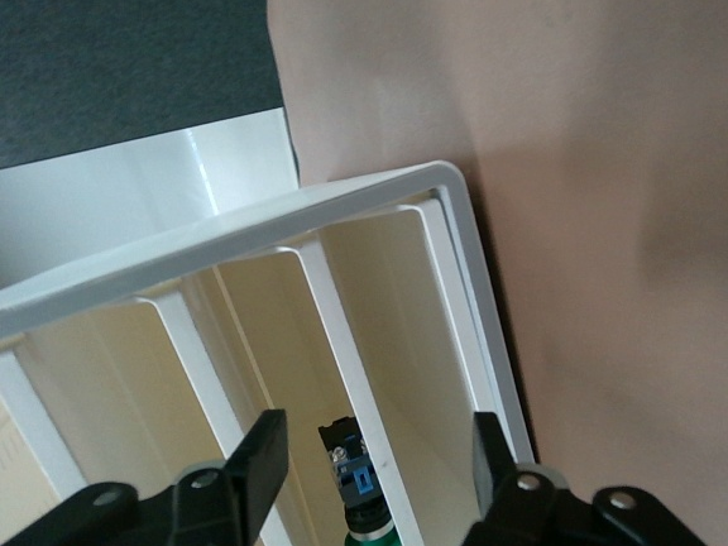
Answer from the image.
[request] fingertips—the button at (362, 499) distance (millimeters)? No need to be exact.
[reply] 132 mm.
